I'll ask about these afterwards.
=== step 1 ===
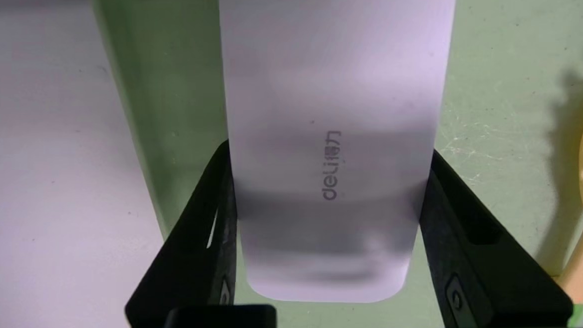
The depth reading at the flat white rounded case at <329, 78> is 3.5 inches.
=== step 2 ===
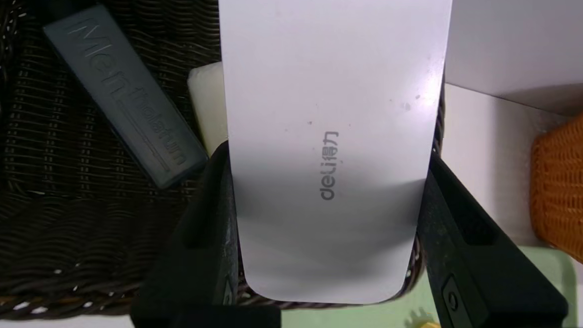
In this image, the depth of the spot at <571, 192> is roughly 12.4 inches.
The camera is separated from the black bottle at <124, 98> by 6.8 inches.
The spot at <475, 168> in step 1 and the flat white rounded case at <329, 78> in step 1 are 2.9 inches apart.
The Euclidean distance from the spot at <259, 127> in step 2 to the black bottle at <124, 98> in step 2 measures 4.7 inches.
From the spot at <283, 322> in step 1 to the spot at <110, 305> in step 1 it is 3.7 inches.
